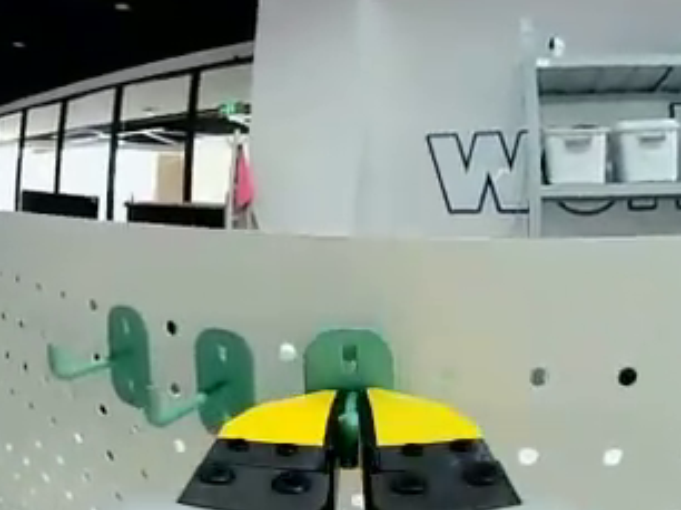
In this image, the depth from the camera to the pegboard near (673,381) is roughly 4 inches.
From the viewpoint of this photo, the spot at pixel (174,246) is 7 inches away.
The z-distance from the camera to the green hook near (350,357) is 5 inches.
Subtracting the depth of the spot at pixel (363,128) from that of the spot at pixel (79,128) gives 69 inches.
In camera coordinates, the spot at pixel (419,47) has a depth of 102 inches.
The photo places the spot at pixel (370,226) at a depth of 108 inches.
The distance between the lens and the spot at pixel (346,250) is 6 inches.
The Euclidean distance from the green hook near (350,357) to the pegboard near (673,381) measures 4 inches.
